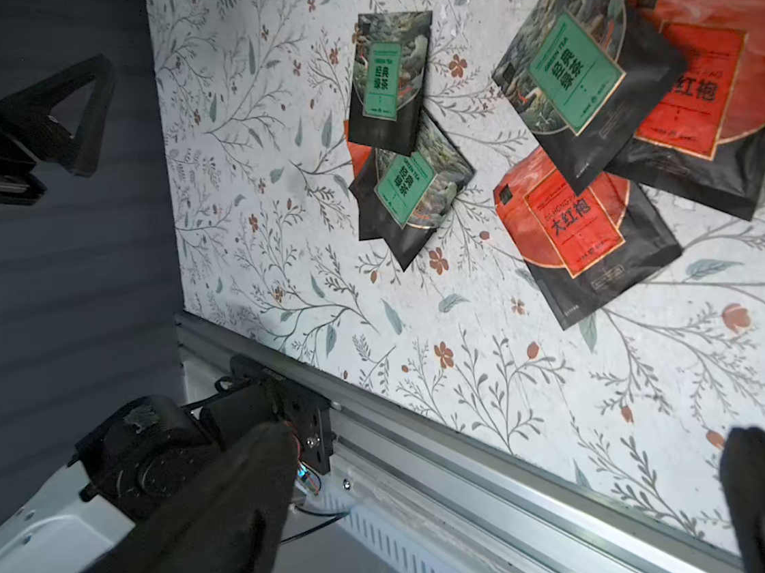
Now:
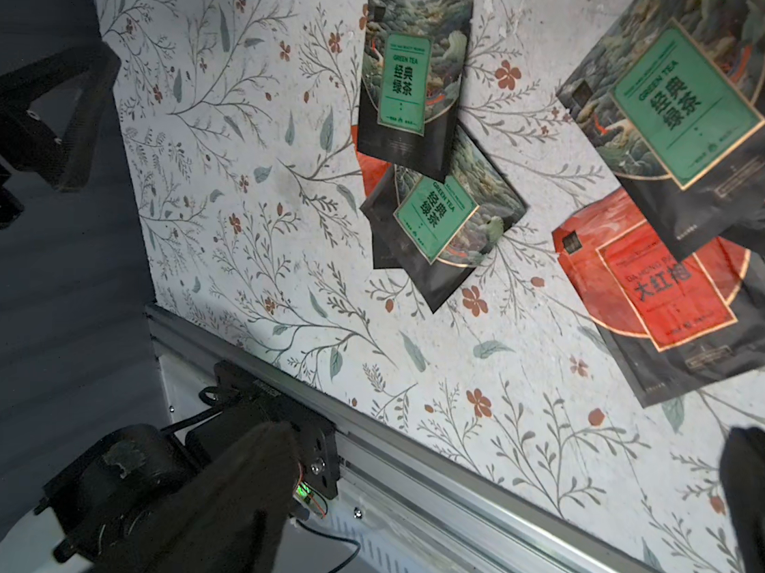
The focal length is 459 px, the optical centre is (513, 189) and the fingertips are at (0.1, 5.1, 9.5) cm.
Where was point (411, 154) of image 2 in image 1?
[387, 137]
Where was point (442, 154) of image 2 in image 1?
[409, 134]
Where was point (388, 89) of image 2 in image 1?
[371, 86]
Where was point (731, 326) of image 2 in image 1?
[621, 247]
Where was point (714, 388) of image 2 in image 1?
[615, 305]
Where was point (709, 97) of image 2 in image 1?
[588, 61]
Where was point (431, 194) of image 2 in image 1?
[402, 169]
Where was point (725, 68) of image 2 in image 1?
[597, 38]
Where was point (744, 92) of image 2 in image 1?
[610, 53]
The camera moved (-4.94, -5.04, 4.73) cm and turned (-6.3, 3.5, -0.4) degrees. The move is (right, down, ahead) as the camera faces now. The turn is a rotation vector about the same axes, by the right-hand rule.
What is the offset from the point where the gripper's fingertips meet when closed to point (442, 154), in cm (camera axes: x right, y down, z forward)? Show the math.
Same point in image 1: (409, 134)
Lens distortion: small
Corrected for the turn = (409, 134) rotated by (6.3, -3.5, 0.4) degrees = (377, 80)
Shift in y = 80 - 154 = -74 px
Pixels from centre = 80 - 189 = -109 px
Depth = (focal length * move down - pixels from centre * move ahead) / shift = (459 * (-5.04) - (-109) * 4.73) / (-74) = (-2313.36 - (-515.57)) / (-74) = -1797.79 / (-74) = 24.3 cm
Right of the camera: about -3.7 cm
Down from the camera: about -1.7 cm
Offset = (right, down, depth) - fingertips = (-3.7, -1.7, 24.3) - (0.1, 5.1, 9.5) = (-3.8, -6.8, 14.8) cm
Between the fingers? no
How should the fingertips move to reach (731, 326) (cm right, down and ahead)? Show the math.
Same point in image 1: (621, 247)
Lens distortion: small
Corrected for the turn = (621, 247) rotated by (6.3, -3.5, 0.4) degrees = (591, 196)
Shift in x = 591 - 731 = -140 px
Pixels from centre = 591 - 513 = 78 px
Depth = (focal length * move right - pixels from centre * move ahead) / shift = (459 * (-4.94) - 78 * 4.73) / (-140) = (-2267.46 - 368.94) / (-140) = -2636.4 / (-140) = 18.8 cm
Right of the camera: about 9.0 cm
Down from the camera: about 5.3 cm
Offset = (right, down, depth) - fingertips = (9.0, 5.3, 18.8) - (0.1, 5.1, 9.5) = (8.9, 0.2, 9.3) cm
Between the fingers? no
